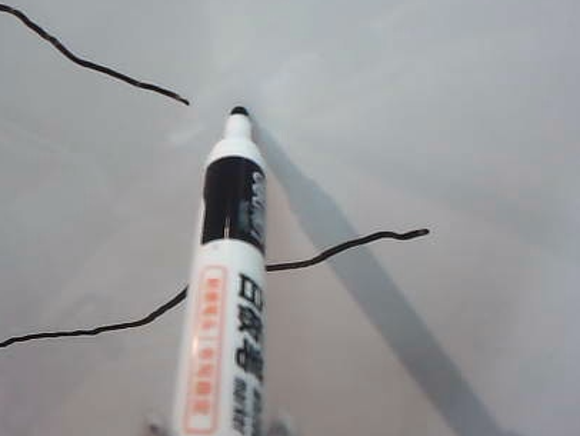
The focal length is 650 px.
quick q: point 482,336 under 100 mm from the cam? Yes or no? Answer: No
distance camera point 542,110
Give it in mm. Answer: 153 mm
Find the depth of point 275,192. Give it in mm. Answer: 196 mm
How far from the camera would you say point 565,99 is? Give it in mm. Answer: 150 mm
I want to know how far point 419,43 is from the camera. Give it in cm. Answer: 15 cm
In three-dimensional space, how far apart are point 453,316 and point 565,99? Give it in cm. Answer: 8 cm
